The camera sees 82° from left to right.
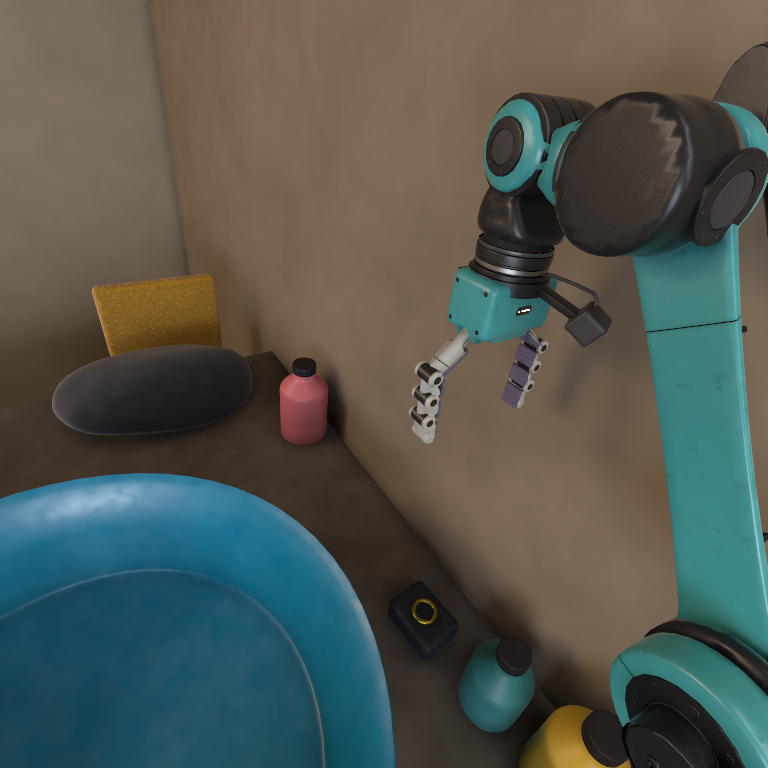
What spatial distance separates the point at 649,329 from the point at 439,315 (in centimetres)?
39.2

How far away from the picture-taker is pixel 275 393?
120.2cm

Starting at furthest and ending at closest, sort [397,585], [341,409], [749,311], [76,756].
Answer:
[341,409]
[397,585]
[76,756]
[749,311]

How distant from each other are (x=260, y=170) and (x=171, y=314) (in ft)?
1.660

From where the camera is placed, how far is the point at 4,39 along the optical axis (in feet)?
4.646

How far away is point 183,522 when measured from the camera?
2.398ft

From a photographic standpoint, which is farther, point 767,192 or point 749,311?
point 749,311

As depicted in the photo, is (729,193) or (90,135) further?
(90,135)

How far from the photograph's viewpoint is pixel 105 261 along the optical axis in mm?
1907

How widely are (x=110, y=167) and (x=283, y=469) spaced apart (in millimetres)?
1549

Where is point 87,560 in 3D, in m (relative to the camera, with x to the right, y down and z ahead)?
(-0.482, 0.287, 0.717)

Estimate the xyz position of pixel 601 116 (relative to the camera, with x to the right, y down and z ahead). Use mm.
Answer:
(118, -145, 239)

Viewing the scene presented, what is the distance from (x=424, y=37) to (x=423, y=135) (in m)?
0.108

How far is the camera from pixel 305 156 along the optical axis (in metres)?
0.888

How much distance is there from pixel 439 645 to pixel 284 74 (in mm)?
1077

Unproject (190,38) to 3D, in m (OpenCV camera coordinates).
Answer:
(-0.565, -1.010, 1.289)

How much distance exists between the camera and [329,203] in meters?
0.854

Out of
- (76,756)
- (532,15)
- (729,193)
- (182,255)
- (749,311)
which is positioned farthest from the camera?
(182,255)

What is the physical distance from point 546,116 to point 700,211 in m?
0.123

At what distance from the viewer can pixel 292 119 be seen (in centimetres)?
89.5

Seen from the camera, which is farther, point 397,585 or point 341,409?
point 341,409

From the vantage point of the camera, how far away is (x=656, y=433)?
43.4 cm

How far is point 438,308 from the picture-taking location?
0.661 m
